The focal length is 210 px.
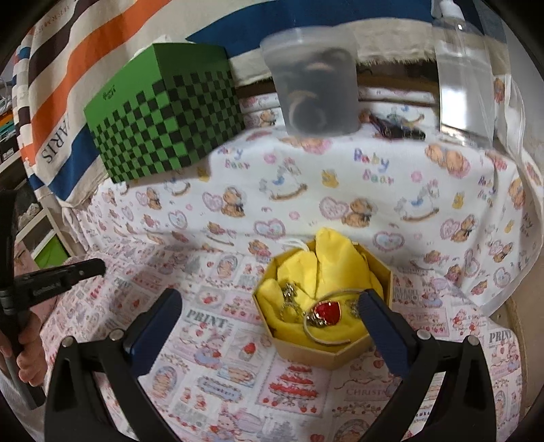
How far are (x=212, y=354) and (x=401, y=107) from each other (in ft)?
1.15

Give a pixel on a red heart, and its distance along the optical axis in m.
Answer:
(327,313), 0.169 m

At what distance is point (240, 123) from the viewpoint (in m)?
0.26

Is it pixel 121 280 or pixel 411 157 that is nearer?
pixel 411 157

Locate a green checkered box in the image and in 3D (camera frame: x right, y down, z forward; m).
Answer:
(163,119), at (-0.099, -0.101, 0.154)

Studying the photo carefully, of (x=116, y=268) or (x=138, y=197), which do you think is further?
(x=116, y=268)

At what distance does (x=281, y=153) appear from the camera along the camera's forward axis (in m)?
0.18

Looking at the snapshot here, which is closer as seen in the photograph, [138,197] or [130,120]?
[130,120]

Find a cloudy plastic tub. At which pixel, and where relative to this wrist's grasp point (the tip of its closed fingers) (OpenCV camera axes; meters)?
(316, 85), offset (0.038, -0.159, 0.015)

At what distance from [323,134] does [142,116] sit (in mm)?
178

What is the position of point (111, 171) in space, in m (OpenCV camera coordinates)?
(-0.228, -0.083, 0.226)

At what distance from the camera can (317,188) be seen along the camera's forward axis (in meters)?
0.19

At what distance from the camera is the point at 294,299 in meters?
0.19

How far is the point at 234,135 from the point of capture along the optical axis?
0.24 meters

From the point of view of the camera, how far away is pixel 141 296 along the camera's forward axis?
23.9cm

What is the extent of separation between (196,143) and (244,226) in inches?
4.24

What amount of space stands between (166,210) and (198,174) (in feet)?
0.30

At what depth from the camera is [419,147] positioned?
0.13 metres

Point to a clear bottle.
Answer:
(464, 78)

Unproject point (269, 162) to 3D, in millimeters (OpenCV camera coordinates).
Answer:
(-1, -62, 185)

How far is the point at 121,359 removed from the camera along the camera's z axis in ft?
0.16
